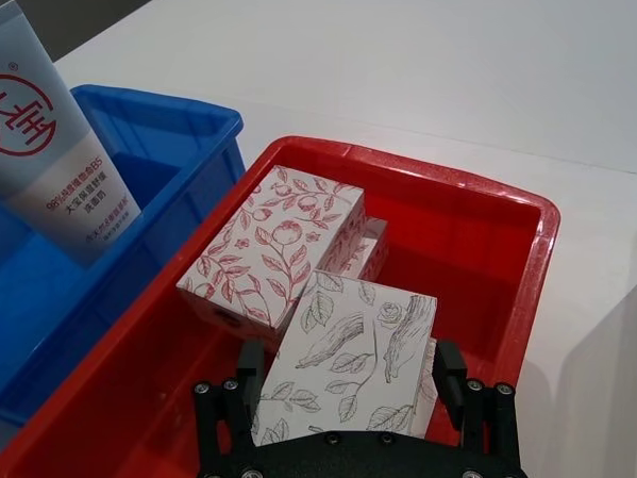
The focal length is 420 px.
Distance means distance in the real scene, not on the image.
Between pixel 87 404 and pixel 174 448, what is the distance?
0.071 metres

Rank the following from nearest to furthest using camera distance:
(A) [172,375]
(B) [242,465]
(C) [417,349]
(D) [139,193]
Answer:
(B) [242,465] → (C) [417,349] → (A) [172,375] → (D) [139,193]

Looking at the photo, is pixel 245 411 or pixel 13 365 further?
pixel 13 365

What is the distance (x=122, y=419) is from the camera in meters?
0.248

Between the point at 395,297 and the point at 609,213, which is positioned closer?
the point at 395,297

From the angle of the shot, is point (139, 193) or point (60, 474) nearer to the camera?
point (60, 474)

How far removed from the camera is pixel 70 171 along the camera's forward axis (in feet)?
0.854

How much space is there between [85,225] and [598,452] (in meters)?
0.349

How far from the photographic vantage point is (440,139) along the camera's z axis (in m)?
0.417

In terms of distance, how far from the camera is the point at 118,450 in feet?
0.821

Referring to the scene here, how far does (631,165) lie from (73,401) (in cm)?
45.5

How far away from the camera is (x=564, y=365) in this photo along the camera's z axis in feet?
0.867

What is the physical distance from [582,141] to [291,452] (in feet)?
1.334

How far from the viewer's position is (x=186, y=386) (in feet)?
0.944

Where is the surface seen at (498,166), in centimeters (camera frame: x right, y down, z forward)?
(16.8, -6.8, 38.6)

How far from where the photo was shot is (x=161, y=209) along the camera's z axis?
281mm

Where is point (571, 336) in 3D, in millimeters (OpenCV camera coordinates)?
(170, 66, 274)

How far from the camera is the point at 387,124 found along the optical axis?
44.0 centimetres

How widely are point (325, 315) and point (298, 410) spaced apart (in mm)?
49

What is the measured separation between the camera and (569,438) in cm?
24.2

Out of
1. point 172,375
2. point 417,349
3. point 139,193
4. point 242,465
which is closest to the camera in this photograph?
point 242,465

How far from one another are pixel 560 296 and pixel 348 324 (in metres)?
0.178

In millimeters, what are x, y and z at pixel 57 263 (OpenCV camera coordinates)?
(-238, 22, 382)
